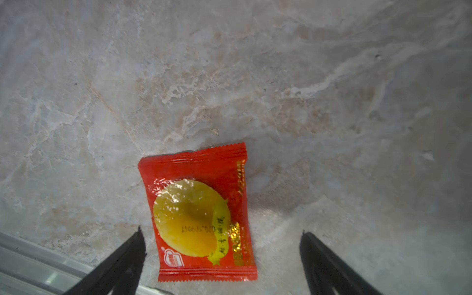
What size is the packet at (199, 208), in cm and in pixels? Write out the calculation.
Actual size ≈ 10.1 cm
Endpoints: (191, 152), (210, 280)
Size in the image = √((210 - 191)² + (280 - 152)²) = 129 px
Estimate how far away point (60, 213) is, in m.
0.156
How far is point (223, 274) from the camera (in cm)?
13.6
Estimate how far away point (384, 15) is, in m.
0.108
